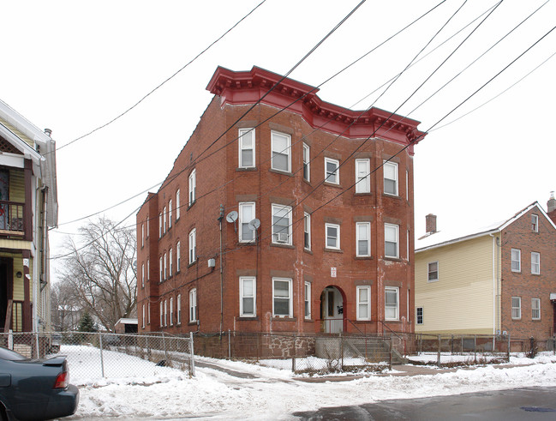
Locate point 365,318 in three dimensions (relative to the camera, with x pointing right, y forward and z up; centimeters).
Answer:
(416, 2594, -514)

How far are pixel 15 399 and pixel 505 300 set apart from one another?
29405 millimetres

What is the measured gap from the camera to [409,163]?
95.1 ft

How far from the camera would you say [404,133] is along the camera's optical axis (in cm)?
2845

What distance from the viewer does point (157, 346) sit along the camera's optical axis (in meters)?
24.9

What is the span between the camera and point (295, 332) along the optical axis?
22453 millimetres

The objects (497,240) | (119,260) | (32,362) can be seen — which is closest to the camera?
(32,362)

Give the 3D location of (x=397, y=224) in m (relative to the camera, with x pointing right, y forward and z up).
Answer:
(5.98, 27.38, -0.69)

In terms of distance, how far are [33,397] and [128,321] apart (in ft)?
140

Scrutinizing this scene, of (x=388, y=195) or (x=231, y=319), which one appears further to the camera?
(x=388, y=195)

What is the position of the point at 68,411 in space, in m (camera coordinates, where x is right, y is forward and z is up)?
(-3.14, 8.16, -3.01)

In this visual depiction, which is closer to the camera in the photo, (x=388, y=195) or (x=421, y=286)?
(x=388, y=195)

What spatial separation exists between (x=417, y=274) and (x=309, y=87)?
19.7 meters

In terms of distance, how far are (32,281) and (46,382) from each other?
448 inches

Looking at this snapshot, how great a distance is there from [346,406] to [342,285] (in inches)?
568

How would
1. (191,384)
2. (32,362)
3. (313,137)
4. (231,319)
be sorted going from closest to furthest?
(32,362) → (191,384) → (231,319) → (313,137)

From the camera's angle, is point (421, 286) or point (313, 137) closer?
point (313, 137)

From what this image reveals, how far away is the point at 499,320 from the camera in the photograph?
102 ft

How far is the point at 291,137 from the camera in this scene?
2388 centimetres

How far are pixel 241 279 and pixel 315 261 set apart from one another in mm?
4228

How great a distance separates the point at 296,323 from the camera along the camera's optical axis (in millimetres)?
22625

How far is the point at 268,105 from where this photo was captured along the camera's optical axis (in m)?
23.2

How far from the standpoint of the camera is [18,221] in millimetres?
17188
